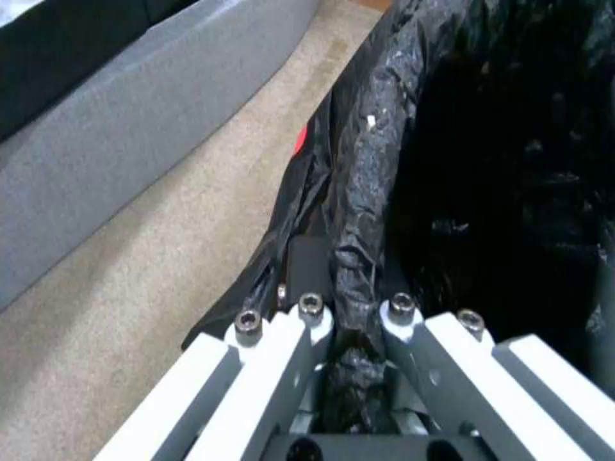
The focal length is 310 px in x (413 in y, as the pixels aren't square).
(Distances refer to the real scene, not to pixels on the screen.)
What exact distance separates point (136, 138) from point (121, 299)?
19.6cm

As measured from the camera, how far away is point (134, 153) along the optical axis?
20.41 inches

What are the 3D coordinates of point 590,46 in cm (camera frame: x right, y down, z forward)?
(15.1, -7.3, 16.5)

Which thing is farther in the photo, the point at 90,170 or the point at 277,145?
the point at 277,145

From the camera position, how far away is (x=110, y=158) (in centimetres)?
48.6

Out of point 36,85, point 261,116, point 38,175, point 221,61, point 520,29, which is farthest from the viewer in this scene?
point 261,116

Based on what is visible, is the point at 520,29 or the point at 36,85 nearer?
the point at 520,29

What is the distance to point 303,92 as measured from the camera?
0.76 meters

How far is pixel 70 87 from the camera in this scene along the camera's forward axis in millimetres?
400

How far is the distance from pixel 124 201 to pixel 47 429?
27.4cm

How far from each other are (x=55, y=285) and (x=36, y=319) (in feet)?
0.14

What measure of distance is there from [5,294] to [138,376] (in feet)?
0.68

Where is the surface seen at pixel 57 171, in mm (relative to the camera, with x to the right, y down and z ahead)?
(-342, -60, 424)

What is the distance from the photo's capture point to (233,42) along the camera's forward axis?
1.994 feet

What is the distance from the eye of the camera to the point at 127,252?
20.07 inches

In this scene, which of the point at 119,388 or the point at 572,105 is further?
the point at 119,388

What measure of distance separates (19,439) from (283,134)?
0.55 meters

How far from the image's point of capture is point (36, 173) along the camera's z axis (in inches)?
15.81

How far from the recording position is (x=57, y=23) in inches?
14.11

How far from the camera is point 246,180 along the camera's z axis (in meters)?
0.61

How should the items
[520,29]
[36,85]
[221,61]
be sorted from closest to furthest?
1. [520,29]
2. [36,85]
3. [221,61]

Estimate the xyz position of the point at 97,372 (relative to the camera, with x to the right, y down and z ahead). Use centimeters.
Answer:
(-28.5, 14.5, 41.9)
